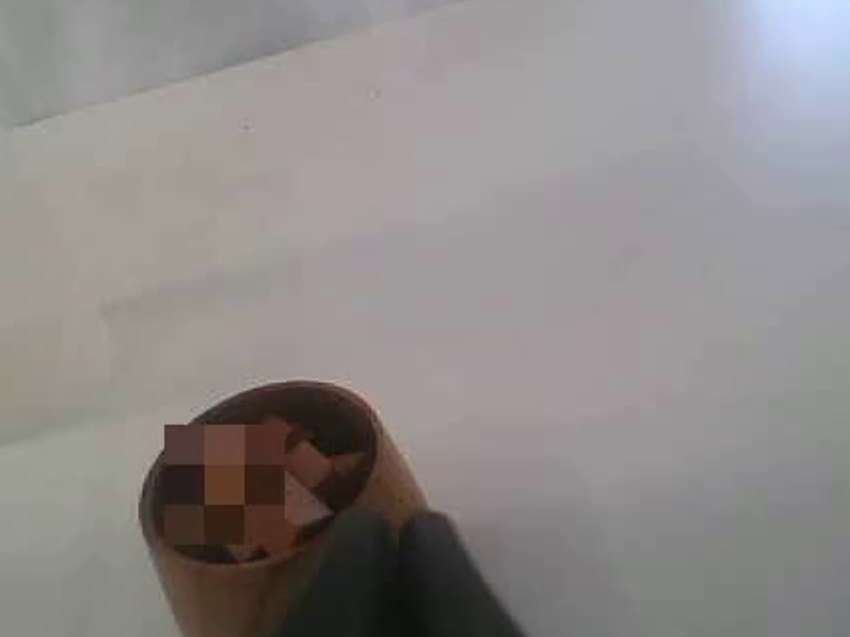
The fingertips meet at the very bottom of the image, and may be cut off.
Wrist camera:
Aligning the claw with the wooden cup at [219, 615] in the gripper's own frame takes 3.9 cm to the left and 7.1 cm down.
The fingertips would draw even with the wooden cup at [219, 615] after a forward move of 10.1 cm.
